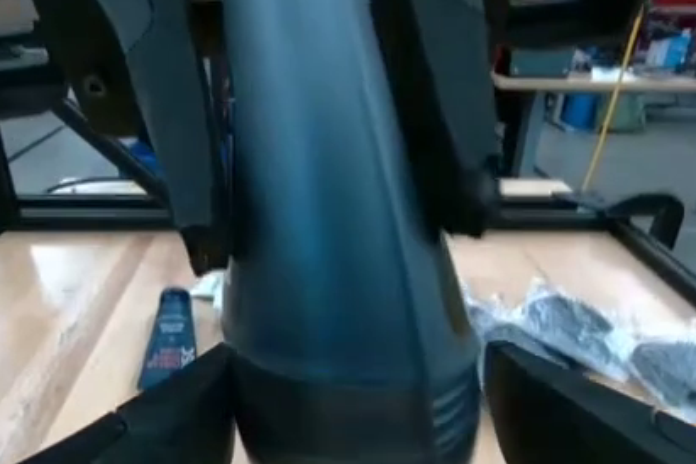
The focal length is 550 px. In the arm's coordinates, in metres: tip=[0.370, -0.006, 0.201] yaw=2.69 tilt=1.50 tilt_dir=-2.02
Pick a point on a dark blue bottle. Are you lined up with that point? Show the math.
Dark blue bottle: pixel (339, 302)
Spot straight below the gripper: (360, 364)
Gap right in the picture ≈ -0.006 m
Gap up in the picture ≈ -0.024 m, after correcting for the viewing angle (in raw pixels, the point is above the landing spot)
Picture right, in the arm's axes = (cos(yaw), sin(yaw)) = (cos(2.69), sin(2.69)) = (-0.900, 0.436)
Picture up, in the arm's axes = (-sin(yaw), cos(yaw)) = (-0.436, -0.900)
Move = gap right · picture right + gap up · picture up = -0.006 · (-0.900, 0.436) + (-0.024) · (-0.436, -0.900) = (0.016, 0.019) m
New position = tip + move = (0.370, -0.006) + (0.016, 0.019) = (0.386, 0.013) m
Length of the move = √(0.016² + 0.019²) = 0.025 m
Lined up (within 0.02 m)? 0.025 ≥ 0.02, so no
